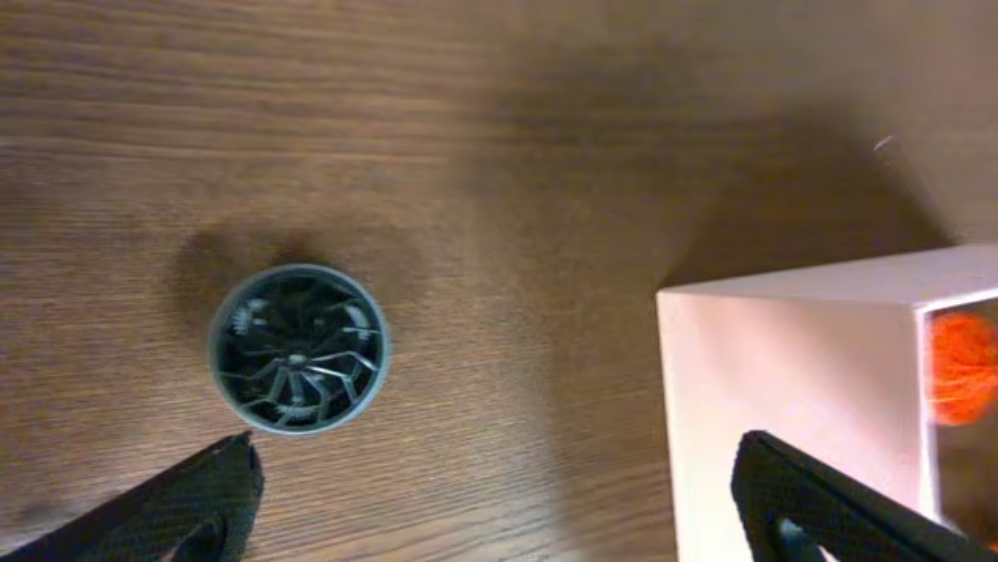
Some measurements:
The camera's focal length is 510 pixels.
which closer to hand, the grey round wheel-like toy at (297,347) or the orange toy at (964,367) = grey round wheel-like toy
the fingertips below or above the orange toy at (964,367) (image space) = below
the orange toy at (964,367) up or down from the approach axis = down
